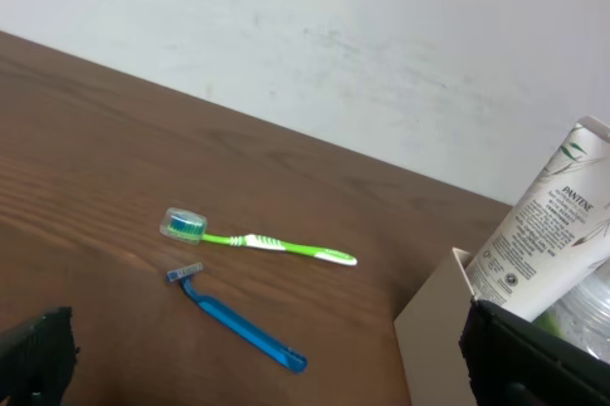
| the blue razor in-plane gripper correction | 1 cm right, 16 cm down |
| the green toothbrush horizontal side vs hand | Left |
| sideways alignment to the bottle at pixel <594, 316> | 20 cm right |
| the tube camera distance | 23 cm |
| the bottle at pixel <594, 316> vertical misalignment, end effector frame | 11 cm down |
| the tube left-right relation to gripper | Right |
